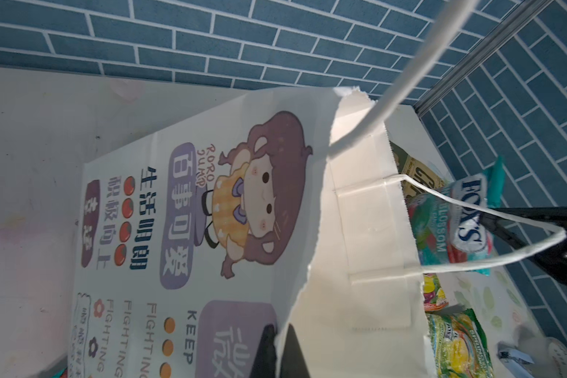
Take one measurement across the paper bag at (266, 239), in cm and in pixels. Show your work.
True span ~ 29.2 cm
Endpoints: (76, 240), (412, 239)
Span in the image = sqrt((412 - 76)**2 + (240 - 239)**2) = 336 px
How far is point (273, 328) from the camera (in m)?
0.092
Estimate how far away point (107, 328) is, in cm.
17.8
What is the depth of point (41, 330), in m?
0.276
